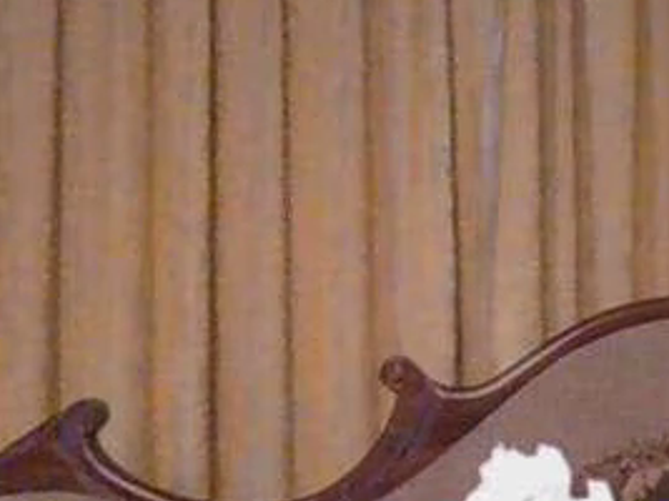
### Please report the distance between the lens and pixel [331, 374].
223.3 cm

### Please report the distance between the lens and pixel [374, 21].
227.9 cm

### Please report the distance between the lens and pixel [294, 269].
226.8 cm

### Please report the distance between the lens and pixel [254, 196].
229.1 cm

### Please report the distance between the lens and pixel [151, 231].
232.9 cm

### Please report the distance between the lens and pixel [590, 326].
165.5 cm

